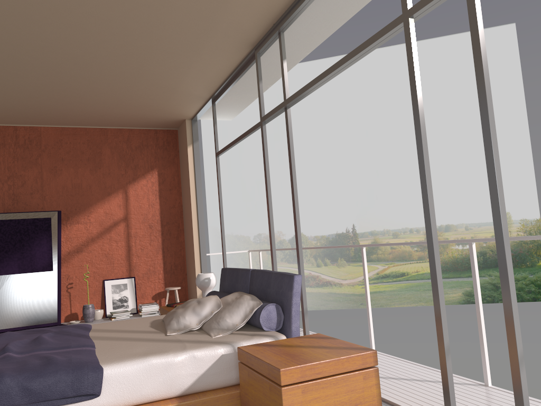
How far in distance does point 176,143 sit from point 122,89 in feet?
6.79

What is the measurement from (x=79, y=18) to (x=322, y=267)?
20531 mm

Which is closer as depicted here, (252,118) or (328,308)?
(328,308)

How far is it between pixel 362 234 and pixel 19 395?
2139 centimetres

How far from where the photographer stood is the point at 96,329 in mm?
3894

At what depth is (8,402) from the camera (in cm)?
237

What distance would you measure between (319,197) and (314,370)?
2154cm

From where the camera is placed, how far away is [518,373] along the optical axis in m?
2.14

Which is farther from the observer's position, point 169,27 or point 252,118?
point 252,118

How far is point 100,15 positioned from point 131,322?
2636mm

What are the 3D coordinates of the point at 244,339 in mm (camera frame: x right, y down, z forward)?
(-168, 872, 3002)

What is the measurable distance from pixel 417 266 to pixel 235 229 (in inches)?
368

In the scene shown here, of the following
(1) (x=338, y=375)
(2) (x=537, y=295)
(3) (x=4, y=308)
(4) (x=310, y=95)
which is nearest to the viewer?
(1) (x=338, y=375)

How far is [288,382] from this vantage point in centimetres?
225

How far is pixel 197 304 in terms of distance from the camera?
3.62 meters

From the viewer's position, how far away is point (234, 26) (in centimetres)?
428

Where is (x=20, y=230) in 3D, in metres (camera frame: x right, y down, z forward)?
(-3.36, 0.37, 6.29)

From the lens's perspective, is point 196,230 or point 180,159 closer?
point 196,230

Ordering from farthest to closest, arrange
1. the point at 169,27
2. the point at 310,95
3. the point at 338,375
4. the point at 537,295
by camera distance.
the point at 310,95
the point at 537,295
the point at 169,27
the point at 338,375

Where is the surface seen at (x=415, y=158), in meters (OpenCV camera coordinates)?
(6.96, -2.14, 22.49)

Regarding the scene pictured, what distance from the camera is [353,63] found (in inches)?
129

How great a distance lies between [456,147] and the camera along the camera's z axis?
2200 centimetres

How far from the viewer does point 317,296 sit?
76.8 ft
